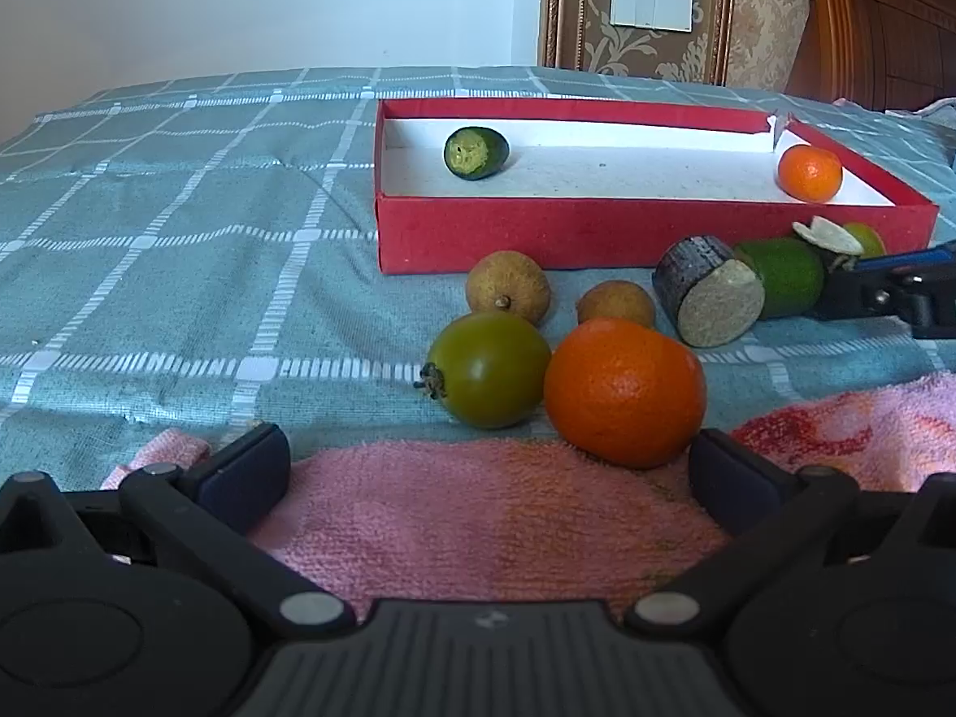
If the cut green fruit located at [476, 153] drifted to the left in the image, would it gain clearance from the small orange located at [621, 388]? yes
From the camera's view, a person staring at the small orange located at [621, 388] hears 'look at the cut green fruit located at [476, 153]'. Which way do they turn, left or right? left
